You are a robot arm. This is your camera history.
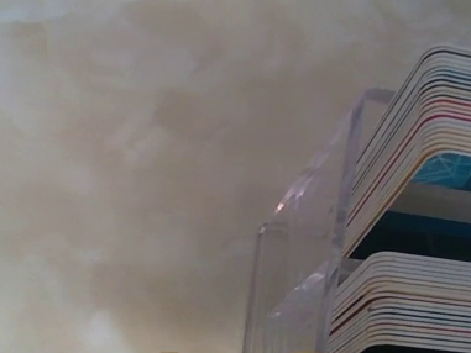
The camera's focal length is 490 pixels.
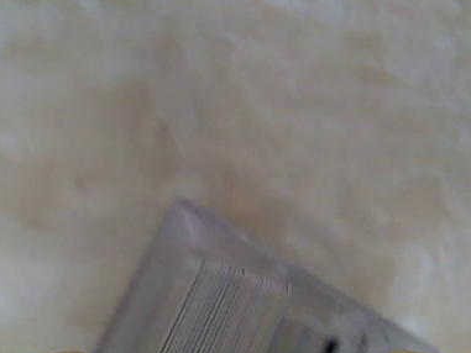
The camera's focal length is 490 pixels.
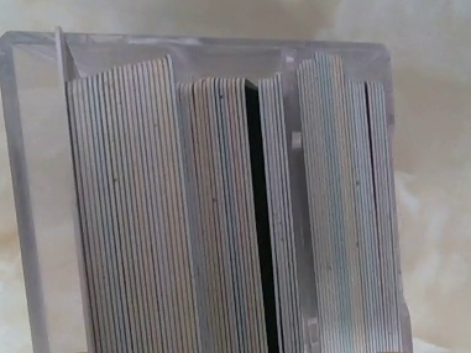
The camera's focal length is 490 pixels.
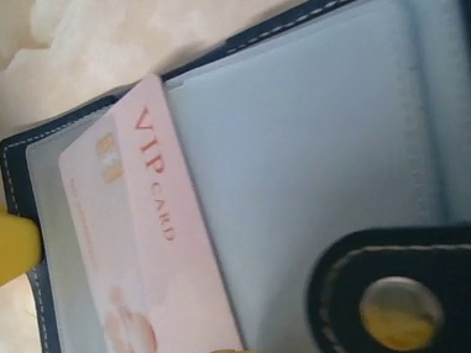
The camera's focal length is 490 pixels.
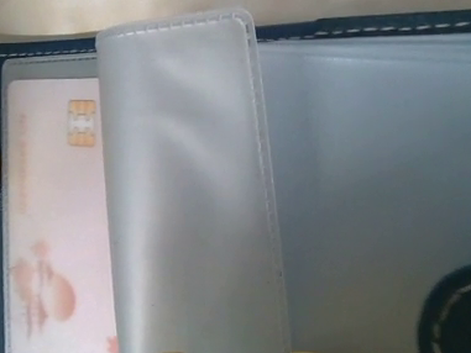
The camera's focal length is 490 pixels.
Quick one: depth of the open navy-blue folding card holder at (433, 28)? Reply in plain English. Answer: Looking through the camera, the open navy-blue folding card holder at (433, 28) is about 9.1 centimetres away.
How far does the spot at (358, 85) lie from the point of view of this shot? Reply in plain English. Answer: The distance from the camera to the spot at (358, 85) is 9.6 centimetres.
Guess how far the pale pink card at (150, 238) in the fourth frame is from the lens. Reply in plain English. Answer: From where the picture was taken, the pale pink card at (150, 238) in the fourth frame is about 12.1 centimetres away.
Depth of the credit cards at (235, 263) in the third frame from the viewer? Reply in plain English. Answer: Seen from the camera, the credit cards at (235, 263) in the third frame lies at a depth of 9.1 centimetres.
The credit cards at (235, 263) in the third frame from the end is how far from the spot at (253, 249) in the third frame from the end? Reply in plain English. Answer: From the spot at (253, 249) in the third frame from the end to the credit cards at (235, 263) in the third frame from the end it is 0.4 centimetres.
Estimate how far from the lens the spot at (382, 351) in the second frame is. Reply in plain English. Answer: Along the camera's viewing axis, the spot at (382, 351) in the second frame is 19.3 centimetres out.
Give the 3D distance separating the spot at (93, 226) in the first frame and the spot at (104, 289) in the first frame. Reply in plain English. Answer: In the real scene, the spot at (93, 226) in the first frame and the spot at (104, 289) in the first frame are separated by 1.8 centimetres, point to point.
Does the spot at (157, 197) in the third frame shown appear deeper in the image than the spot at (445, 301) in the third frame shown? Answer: No
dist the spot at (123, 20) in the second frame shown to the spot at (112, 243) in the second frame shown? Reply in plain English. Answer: The 3D distance between the spot at (123, 20) in the second frame shown and the spot at (112, 243) in the second frame shown comes to 8.3 centimetres.
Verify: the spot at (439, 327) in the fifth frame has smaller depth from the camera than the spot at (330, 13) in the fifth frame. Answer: Yes
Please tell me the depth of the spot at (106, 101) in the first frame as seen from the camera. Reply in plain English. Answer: Along the camera's viewing axis, the spot at (106, 101) in the first frame is 14.8 centimetres out.
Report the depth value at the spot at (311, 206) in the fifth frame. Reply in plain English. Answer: Seen from the camera, the spot at (311, 206) in the fifth frame lies at a depth of 10.2 centimetres.
